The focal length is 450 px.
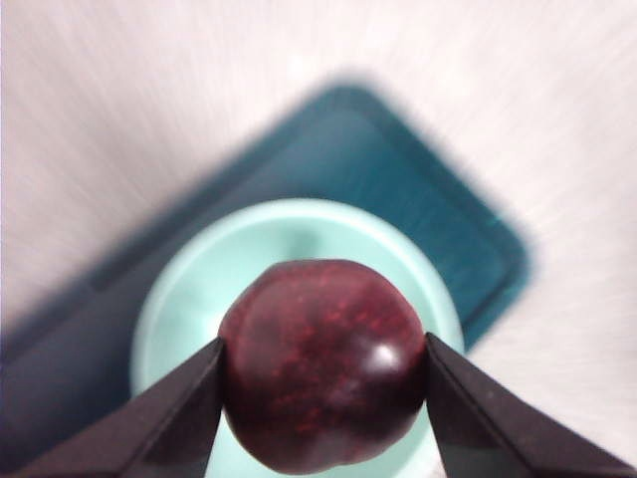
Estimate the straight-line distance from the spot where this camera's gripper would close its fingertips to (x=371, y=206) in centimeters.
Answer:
14.2

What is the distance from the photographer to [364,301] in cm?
11.3

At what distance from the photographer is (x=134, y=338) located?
8.71 inches

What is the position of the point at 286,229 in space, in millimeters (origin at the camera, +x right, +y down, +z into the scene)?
(-17, -5, 195)

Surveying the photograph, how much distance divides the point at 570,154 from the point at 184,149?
0.23 m

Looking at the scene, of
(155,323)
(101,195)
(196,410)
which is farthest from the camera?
(101,195)

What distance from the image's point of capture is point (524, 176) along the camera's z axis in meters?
0.27

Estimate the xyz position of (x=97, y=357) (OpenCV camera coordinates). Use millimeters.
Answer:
(-109, 56, 217)

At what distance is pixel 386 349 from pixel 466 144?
0.656ft

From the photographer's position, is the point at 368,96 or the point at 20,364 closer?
the point at 20,364

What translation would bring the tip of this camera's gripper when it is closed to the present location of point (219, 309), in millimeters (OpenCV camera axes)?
(-51, 3, 91)

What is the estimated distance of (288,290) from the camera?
11.5cm

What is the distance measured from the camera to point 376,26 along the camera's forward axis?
0.29m

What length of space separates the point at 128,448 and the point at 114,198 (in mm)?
195

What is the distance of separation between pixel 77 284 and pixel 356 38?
0.704ft

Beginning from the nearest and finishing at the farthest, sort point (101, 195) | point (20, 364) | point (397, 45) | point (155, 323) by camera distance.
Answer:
1. point (155, 323)
2. point (20, 364)
3. point (101, 195)
4. point (397, 45)

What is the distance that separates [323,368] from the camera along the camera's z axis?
10.2cm

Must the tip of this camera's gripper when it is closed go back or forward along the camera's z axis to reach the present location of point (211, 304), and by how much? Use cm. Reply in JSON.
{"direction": "forward", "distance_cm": 8.5}

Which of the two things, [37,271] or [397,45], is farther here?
[397,45]

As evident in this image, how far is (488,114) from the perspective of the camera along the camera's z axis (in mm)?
282

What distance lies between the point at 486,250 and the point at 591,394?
0.09 meters

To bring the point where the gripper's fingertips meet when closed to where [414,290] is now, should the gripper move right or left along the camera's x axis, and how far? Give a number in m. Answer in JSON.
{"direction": "right", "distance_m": 0.036}

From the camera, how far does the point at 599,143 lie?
11.23 inches

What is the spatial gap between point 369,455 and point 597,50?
317 millimetres

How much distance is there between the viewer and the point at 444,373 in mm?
99

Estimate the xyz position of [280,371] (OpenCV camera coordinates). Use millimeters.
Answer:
(-10, 30, 103)

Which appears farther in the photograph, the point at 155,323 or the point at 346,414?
the point at 155,323
